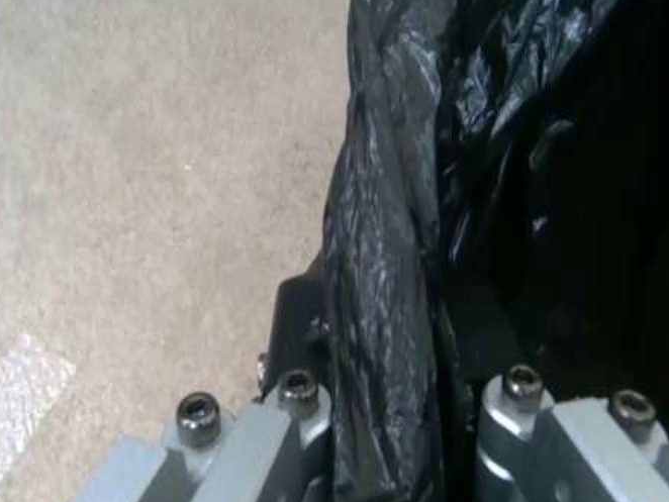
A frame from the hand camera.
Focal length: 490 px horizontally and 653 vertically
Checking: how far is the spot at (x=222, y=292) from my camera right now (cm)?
33.9cm

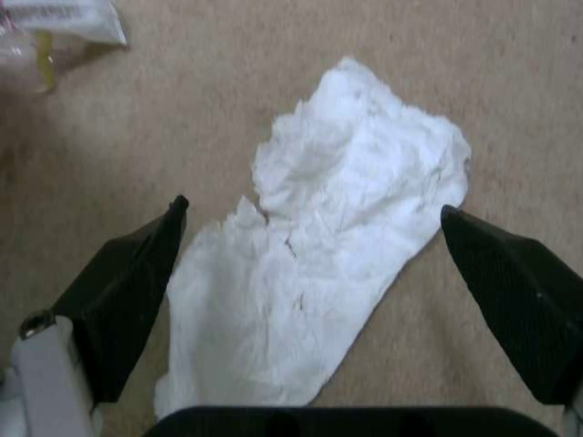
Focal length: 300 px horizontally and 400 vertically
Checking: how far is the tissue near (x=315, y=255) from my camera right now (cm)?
16.6cm

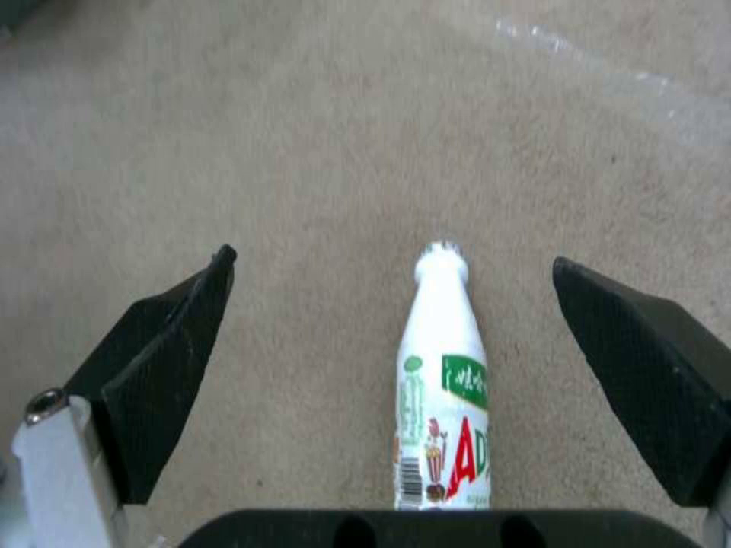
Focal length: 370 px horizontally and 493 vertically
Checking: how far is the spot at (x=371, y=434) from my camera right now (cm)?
21.5cm

